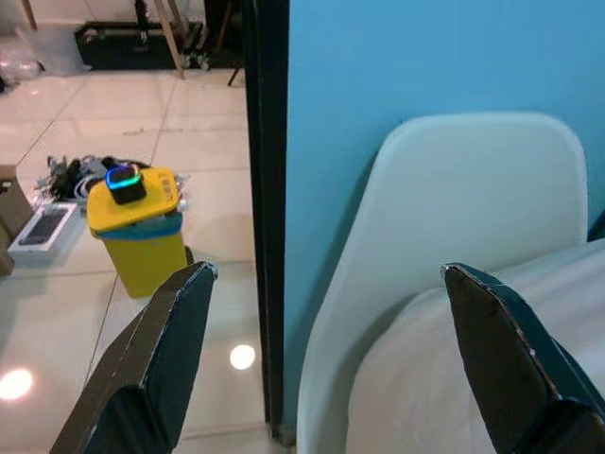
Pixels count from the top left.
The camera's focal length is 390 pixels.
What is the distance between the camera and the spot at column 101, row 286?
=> 107.0 centimetres
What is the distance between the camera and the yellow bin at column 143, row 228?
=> 90.3 centimetres
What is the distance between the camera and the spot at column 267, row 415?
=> 81.0 centimetres
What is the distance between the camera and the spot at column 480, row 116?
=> 36.3 centimetres
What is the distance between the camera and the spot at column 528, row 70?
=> 34.6 centimetres
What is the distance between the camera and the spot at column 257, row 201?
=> 43.6 centimetres
